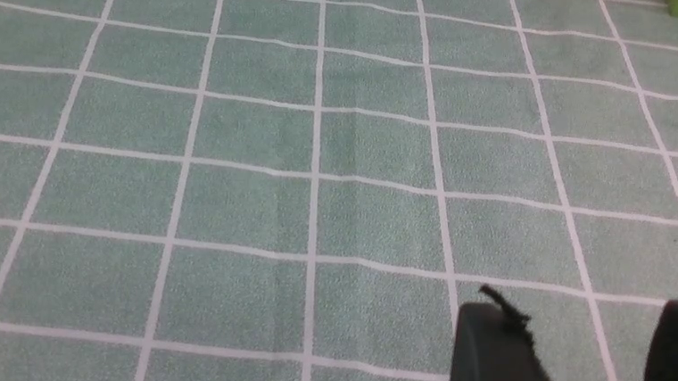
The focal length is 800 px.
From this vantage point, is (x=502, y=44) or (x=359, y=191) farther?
(x=502, y=44)

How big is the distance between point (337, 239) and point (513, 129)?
0.104m

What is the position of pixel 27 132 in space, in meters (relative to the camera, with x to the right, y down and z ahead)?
(-0.113, -0.021, 0.285)

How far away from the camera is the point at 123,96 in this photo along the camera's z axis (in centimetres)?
30.9

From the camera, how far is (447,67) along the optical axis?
1.193 ft

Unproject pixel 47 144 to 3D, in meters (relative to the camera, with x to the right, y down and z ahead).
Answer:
(-0.105, -0.017, 0.283)

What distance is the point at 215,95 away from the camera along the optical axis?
0.321 metres

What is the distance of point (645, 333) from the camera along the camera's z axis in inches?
10.86

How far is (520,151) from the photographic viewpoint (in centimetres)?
33.2

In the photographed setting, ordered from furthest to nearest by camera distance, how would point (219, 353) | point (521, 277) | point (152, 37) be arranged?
point (152, 37)
point (521, 277)
point (219, 353)

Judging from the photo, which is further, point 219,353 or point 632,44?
point 632,44

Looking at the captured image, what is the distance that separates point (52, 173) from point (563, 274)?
18.1 centimetres

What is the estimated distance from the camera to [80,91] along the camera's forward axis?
0.306 metres

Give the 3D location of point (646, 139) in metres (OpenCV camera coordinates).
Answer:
(0.129, -0.022, 0.353)

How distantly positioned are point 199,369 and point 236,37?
16.8 centimetres

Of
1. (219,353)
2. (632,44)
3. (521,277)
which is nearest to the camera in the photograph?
(219,353)

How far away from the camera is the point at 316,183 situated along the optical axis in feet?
0.970

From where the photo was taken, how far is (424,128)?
13.00 inches

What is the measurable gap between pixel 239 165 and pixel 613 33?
0.217 metres

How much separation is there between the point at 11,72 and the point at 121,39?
5.0 cm

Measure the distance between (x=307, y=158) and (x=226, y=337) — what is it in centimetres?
8.7

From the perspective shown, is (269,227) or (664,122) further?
(664,122)

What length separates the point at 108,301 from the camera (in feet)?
0.795
